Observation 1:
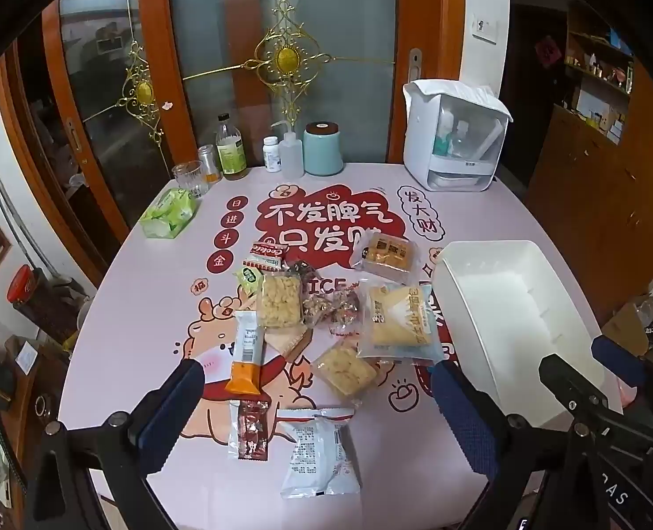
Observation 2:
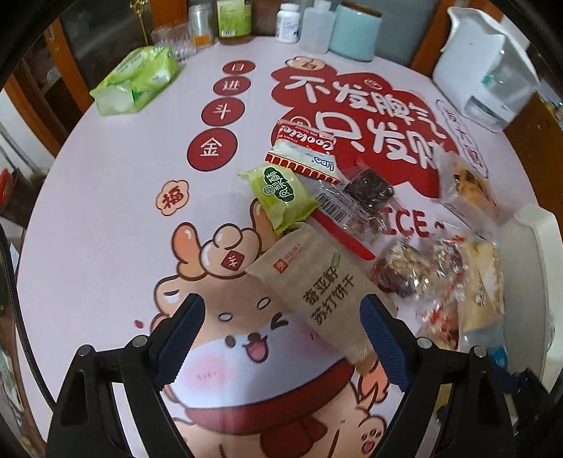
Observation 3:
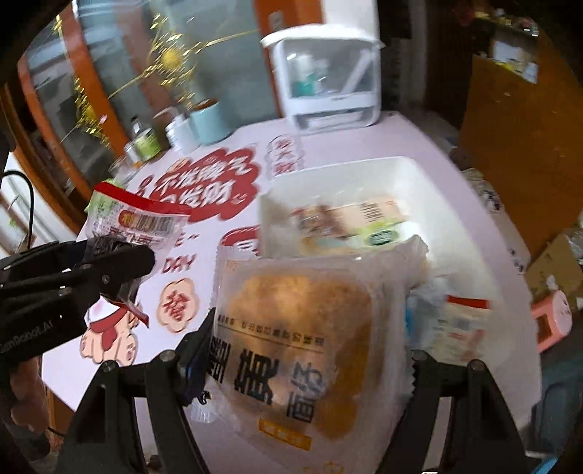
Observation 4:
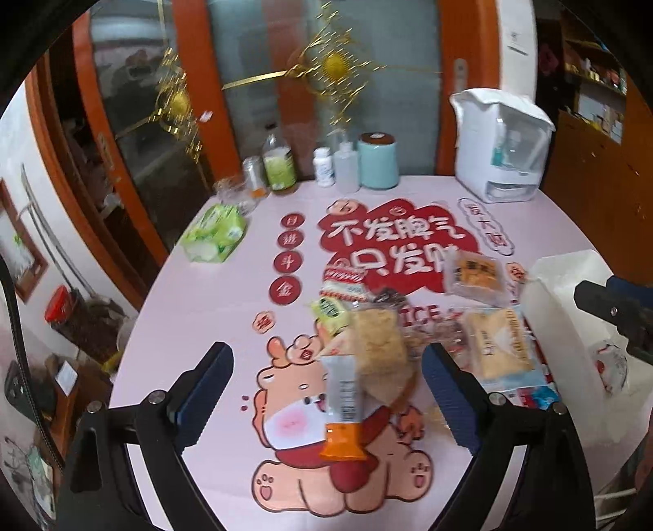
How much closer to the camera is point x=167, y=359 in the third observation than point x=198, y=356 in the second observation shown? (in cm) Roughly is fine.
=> 7
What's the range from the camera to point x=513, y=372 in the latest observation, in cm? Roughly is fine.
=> 24
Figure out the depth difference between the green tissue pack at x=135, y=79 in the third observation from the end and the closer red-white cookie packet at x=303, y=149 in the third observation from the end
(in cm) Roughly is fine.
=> 3
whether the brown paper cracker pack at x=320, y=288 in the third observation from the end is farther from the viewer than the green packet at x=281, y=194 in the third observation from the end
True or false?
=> false
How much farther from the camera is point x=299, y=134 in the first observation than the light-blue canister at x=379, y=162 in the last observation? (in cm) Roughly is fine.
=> 17
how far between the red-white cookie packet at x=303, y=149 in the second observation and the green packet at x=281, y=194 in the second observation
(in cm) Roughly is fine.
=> 5
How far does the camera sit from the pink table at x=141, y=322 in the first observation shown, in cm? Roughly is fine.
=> 40
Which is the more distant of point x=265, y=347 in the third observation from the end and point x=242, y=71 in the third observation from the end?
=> point x=242, y=71 in the third observation from the end
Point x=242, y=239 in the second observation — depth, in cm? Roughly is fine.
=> 18
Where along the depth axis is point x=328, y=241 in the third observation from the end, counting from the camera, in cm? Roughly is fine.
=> 18
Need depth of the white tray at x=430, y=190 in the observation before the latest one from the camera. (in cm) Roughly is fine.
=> 26
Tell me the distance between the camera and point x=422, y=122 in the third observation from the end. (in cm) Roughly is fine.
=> 28
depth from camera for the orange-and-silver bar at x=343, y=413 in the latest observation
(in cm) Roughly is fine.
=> 24
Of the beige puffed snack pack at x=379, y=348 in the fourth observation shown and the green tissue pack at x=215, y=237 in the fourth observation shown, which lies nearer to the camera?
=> beige puffed snack pack
